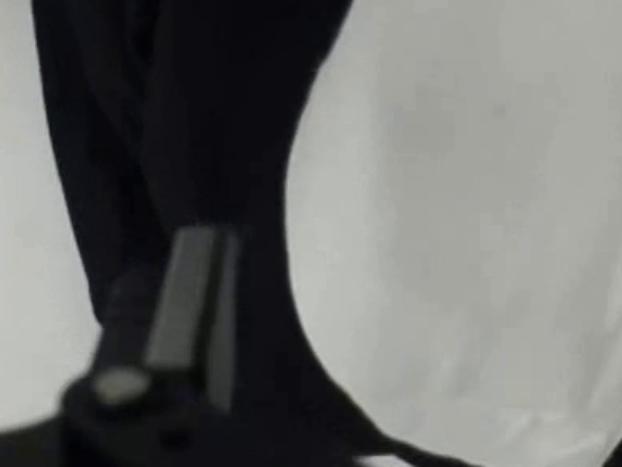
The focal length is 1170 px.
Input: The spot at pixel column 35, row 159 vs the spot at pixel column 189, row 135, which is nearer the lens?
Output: The spot at pixel column 189, row 135 is nearer.
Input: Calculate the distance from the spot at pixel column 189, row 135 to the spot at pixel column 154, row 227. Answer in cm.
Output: The distance is about 6.7cm.
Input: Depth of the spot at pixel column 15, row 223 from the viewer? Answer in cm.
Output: I'd estimate 40.8cm.
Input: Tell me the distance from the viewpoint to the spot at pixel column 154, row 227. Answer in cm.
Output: It's roughly 36.7cm from the lens.
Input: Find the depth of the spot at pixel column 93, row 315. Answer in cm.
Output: Roughly 41.5cm.
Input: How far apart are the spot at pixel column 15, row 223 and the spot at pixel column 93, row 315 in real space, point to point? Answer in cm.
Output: approx 4.2cm
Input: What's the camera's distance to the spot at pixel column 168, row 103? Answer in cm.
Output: I'd estimate 30.7cm.
